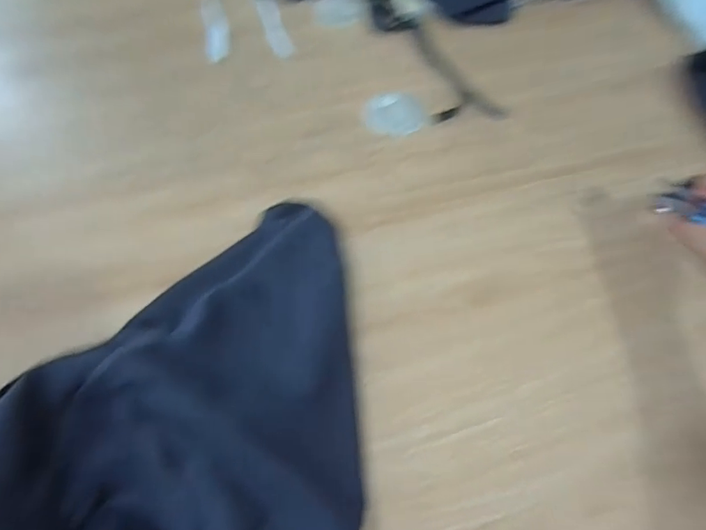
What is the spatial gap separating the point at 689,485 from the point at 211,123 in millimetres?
526

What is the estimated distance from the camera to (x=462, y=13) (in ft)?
2.13

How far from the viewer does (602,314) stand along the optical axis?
462mm

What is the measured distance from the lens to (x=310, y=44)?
1.966 ft

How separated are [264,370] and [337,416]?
64mm

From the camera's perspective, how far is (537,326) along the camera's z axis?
455 millimetres

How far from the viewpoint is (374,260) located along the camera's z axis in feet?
1.48

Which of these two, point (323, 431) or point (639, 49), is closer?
point (323, 431)

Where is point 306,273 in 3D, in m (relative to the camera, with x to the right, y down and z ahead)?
(-0.041, 0.007, 0.433)

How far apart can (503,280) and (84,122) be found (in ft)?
1.51

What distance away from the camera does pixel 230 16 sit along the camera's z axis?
1.991 ft

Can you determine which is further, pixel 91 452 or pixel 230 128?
pixel 230 128

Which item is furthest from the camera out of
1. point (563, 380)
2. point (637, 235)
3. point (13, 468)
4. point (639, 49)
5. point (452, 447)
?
point (639, 49)

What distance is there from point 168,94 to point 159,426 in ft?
1.21

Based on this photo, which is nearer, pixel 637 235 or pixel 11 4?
pixel 637 235

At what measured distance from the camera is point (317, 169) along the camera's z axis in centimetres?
49.3

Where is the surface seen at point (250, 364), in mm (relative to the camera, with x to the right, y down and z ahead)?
(-79, 75, 374)

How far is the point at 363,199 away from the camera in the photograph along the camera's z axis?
480 mm

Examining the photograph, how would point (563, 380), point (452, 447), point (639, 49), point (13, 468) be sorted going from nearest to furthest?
point (13, 468) → point (452, 447) → point (563, 380) → point (639, 49)

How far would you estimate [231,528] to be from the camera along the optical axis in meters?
0.33

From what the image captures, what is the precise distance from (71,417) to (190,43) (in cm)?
45.0

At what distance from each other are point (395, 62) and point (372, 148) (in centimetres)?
14.7

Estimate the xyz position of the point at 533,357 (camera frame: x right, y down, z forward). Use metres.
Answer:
(0.153, 0.078, 0.440)
